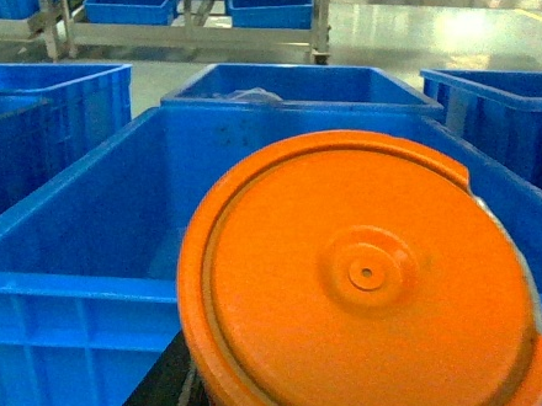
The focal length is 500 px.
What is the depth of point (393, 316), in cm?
6.1
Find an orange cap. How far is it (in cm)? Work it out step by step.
Pixel: (357, 300)
Edges: (200, 374), (514, 249)
Size in pixels = √((514 - 200)² + (374 - 249)²) = 338 px
Real size ≈ 4.3 cm
Depth = focal length × real size / size in pixels = 500 × 4.3 / 338 = 6.4 cm
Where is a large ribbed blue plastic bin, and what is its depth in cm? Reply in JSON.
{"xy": [62, 290], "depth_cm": 19.2}
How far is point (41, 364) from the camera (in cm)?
21.4
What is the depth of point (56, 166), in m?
0.694
